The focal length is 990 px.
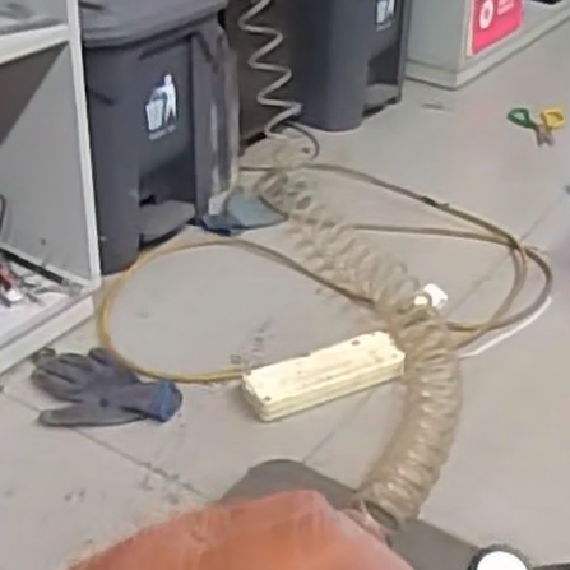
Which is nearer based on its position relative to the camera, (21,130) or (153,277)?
(21,130)

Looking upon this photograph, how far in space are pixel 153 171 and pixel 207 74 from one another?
204 mm

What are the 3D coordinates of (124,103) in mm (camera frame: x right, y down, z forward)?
(-255, -292, 1595)

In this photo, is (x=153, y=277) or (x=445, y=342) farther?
(x=153, y=277)

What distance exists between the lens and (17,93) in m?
1.464

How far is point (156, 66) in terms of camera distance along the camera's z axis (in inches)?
64.17

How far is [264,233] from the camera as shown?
1.913 m

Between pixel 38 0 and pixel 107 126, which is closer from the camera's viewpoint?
pixel 38 0

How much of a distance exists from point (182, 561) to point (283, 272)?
154.3 centimetres

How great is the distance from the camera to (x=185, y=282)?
1.771m

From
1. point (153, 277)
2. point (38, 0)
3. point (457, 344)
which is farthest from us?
point (153, 277)

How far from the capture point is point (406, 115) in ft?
8.353

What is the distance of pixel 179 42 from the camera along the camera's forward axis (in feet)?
5.407

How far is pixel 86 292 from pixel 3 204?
0.672 feet

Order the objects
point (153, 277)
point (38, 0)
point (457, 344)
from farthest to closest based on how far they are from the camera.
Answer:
point (153, 277) → point (457, 344) → point (38, 0)

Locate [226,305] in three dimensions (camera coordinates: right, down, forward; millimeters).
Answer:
(-99, 33, 1730)

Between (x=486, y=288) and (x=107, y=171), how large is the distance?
26.85 inches

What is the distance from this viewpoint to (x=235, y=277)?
1.777 meters

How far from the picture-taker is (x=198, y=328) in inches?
66.79

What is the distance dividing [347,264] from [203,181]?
354 millimetres

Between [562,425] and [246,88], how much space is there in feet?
3.310

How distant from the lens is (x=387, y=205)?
2024mm

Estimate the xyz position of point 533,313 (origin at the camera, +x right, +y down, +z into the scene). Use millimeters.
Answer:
(430, 48, 1678)
